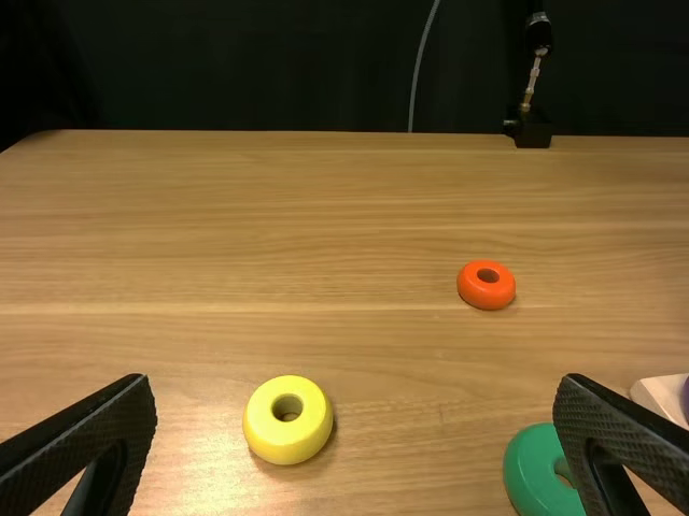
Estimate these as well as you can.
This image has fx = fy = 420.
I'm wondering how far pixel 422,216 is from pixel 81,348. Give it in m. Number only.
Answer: 0.308
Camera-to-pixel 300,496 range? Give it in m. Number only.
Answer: 0.210
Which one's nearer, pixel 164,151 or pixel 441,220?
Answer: pixel 441,220
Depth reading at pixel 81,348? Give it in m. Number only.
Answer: 0.280
